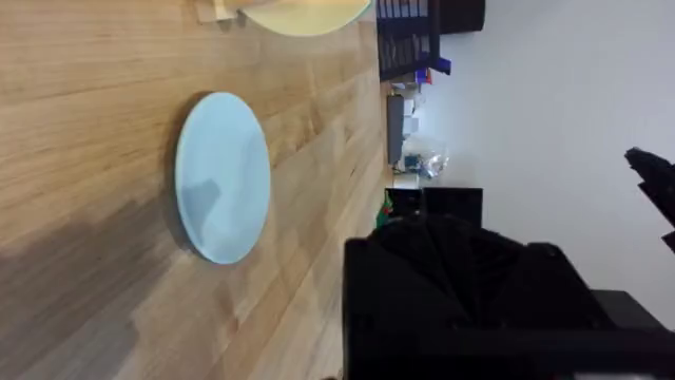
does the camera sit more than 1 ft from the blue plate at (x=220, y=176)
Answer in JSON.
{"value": false}

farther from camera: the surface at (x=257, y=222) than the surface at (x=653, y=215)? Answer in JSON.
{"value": false}

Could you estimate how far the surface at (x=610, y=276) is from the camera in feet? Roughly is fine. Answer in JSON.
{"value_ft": 7}

